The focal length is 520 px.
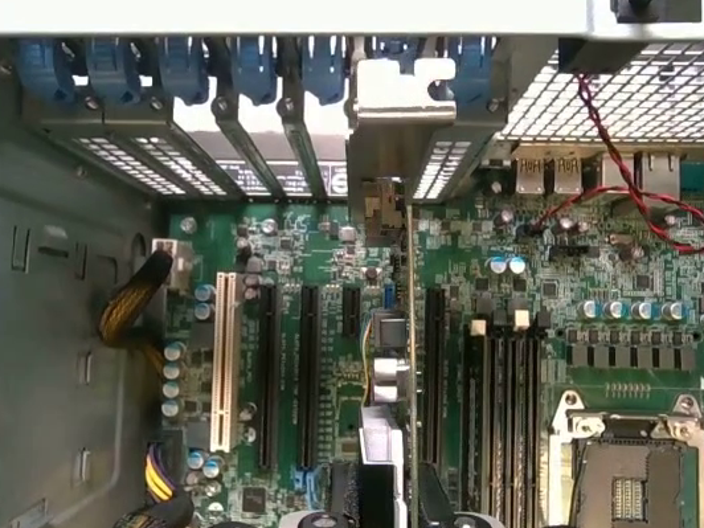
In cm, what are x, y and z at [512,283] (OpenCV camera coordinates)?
(8.0, 1.0, 26.2)

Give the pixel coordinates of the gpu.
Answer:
(412, 303)

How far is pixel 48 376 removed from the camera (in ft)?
0.58

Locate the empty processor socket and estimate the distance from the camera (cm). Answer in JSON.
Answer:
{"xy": [629, 490], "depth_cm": 24.9}

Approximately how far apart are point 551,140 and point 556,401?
125 mm

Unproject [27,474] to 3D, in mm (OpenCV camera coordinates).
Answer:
(-108, 70, 166)

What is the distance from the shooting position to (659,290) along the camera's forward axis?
0.26 m

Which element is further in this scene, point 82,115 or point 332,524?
point 82,115

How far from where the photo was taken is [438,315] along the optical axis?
253mm

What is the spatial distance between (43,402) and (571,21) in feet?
0.64

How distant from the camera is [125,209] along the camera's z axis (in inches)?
9.30

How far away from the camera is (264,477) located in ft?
0.83

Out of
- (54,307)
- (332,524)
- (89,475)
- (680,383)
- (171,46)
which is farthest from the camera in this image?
(680,383)

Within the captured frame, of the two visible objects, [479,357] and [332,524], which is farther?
[479,357]

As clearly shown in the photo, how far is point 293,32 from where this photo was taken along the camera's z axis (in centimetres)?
11.8

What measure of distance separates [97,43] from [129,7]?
33 millimetres

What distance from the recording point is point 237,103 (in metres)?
0.16

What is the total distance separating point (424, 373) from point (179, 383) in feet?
0.40

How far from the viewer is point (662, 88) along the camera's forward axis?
0.17 metres
